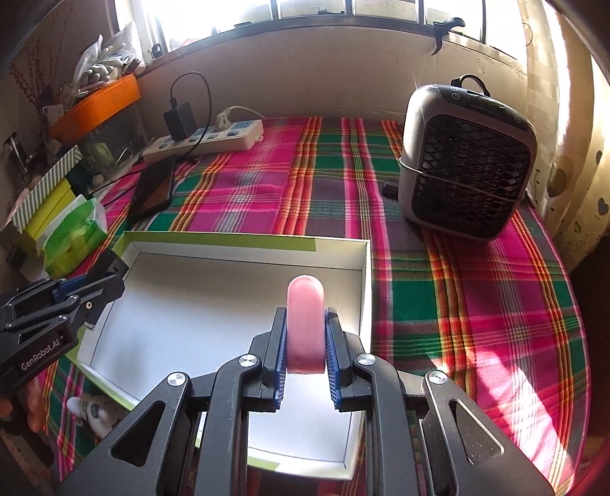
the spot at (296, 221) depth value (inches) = 9
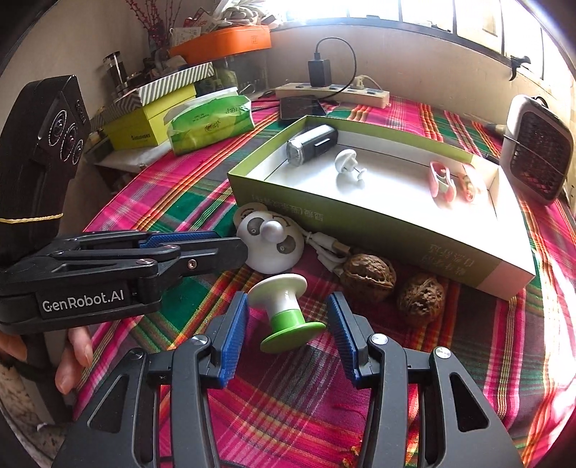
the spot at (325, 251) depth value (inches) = 6
